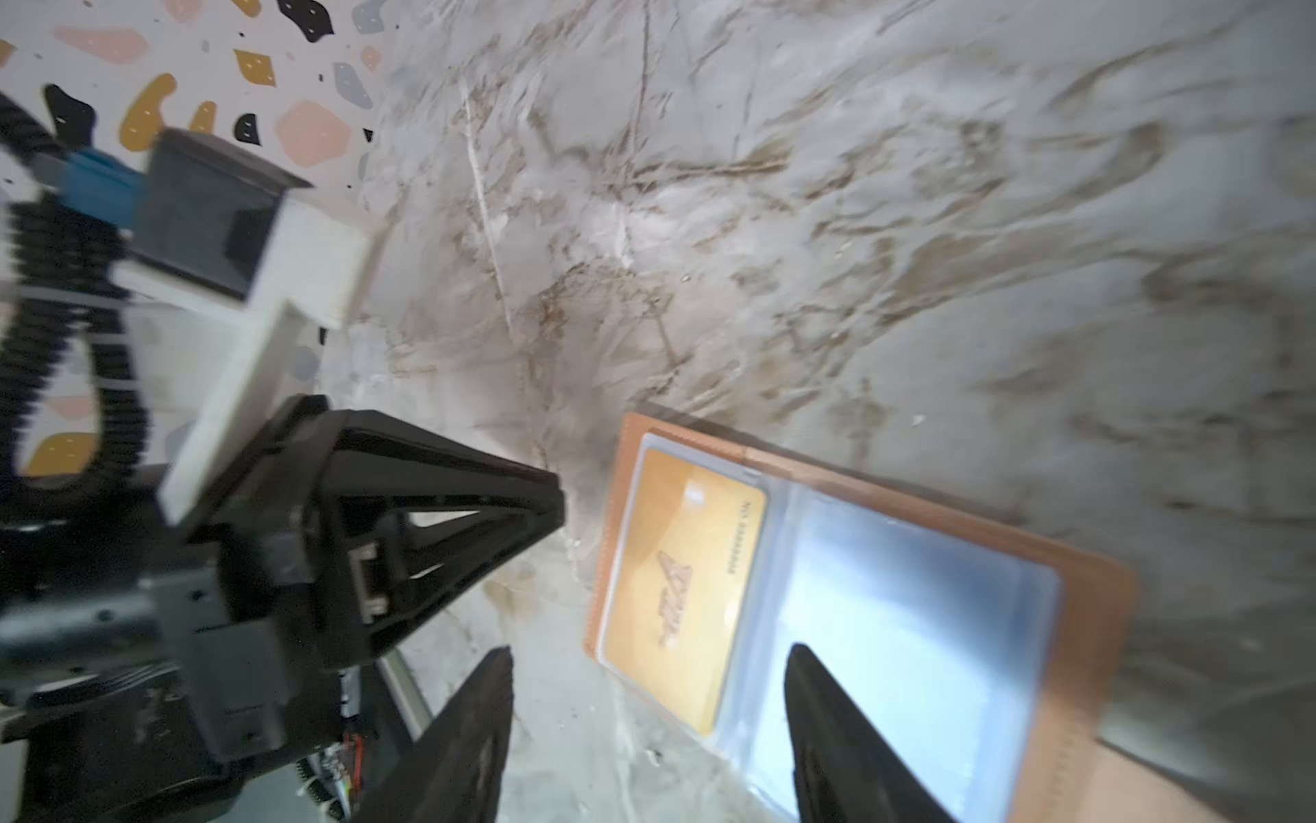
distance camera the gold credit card About 6.9 in
